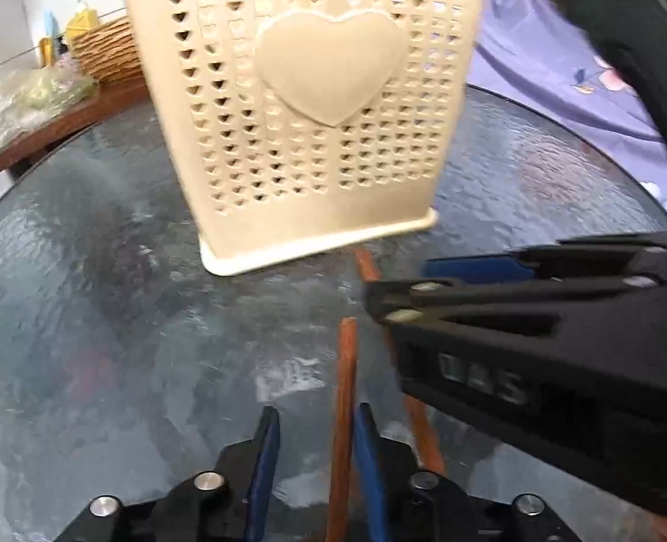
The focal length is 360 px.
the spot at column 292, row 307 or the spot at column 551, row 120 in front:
spot at column 292, row 307
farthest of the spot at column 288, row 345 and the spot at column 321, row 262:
spot at column 321, row 262
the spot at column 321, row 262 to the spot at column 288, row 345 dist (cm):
5
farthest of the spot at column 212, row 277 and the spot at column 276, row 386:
spot at column 212, row 277
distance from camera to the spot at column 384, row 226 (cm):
19
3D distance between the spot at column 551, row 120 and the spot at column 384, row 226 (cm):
38
